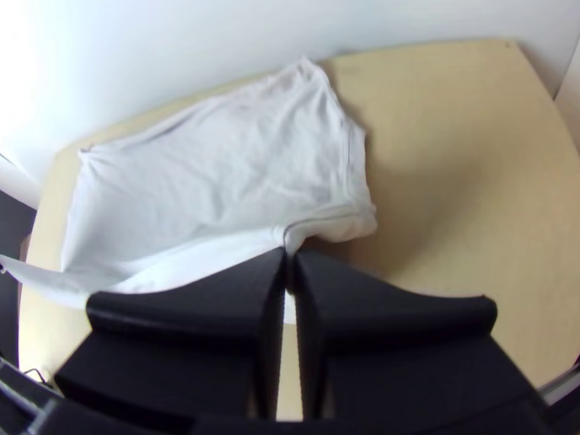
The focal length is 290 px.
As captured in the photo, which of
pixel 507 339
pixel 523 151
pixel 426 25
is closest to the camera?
pixel 507 339

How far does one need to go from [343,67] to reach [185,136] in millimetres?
295

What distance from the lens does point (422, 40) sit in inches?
15.72

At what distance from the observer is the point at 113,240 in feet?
1.467

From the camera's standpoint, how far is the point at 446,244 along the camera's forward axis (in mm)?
277

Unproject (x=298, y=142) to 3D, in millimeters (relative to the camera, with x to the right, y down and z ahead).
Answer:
(11, -100, 380)

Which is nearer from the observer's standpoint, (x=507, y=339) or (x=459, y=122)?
(x=507, y=339)

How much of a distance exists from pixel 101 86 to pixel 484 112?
0.710 metres

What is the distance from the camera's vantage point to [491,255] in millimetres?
253

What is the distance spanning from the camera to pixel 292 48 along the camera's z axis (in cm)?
43.9

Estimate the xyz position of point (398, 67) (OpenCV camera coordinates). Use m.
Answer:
(0.166, -0.224, 0.375)

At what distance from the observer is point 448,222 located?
28.3cm

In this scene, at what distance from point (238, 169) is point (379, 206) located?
20.2 cm

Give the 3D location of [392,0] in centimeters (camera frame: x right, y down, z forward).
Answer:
(16.2, -33.1, 33.5)

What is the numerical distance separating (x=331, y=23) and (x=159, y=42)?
30.4 cm

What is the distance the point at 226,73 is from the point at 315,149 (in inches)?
10.66

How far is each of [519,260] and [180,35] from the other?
0.589 meters

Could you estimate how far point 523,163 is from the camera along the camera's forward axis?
26.5 cm

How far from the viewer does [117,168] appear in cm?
51.8

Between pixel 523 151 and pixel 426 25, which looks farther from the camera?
pixel 426 25

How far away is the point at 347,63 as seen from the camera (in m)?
0.411

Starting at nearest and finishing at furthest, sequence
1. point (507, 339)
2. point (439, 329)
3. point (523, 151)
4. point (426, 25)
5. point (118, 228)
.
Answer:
point (439, 329)
point (507, 339)
point (523, 151)
point (426, 25)
point (118, 228)

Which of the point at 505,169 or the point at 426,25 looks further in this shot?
the point at 426,25
